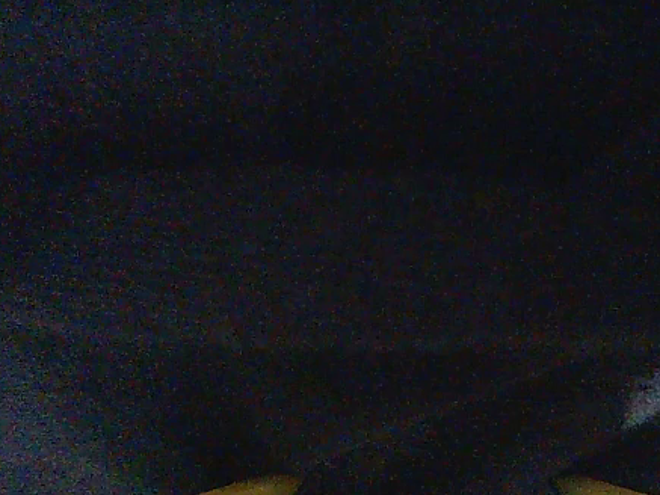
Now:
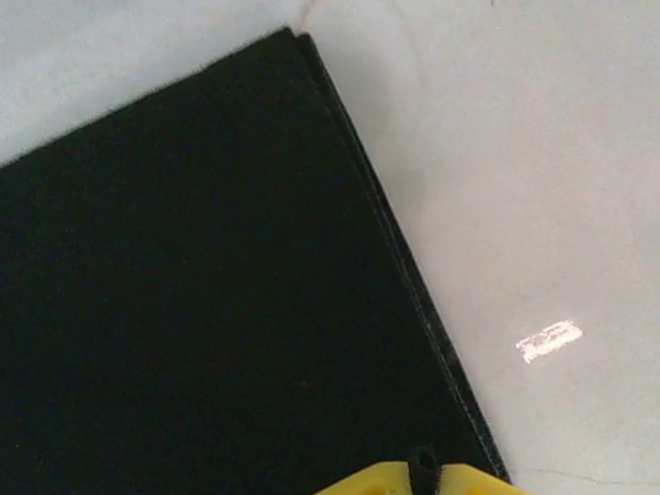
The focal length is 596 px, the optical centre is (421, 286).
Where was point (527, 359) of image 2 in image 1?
out of view
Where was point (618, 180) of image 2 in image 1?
out of view
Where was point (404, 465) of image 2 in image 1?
on the gripper
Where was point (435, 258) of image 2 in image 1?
out of view
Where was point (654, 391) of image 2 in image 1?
out of view
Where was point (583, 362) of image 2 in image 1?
out of view
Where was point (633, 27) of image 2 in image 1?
out of view
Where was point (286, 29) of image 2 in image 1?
out of view
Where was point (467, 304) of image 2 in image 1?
out of view
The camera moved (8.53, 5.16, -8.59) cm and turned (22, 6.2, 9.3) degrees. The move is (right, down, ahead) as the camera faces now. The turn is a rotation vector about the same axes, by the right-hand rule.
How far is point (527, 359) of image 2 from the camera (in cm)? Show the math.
Match in image 1: out of view, so can't triangulate
Depth by eye ~ 18.1 cm
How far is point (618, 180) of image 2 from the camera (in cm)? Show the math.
Match in image 1: out of view, so can't triangulate
Depth by eye ~ 16.8 cm
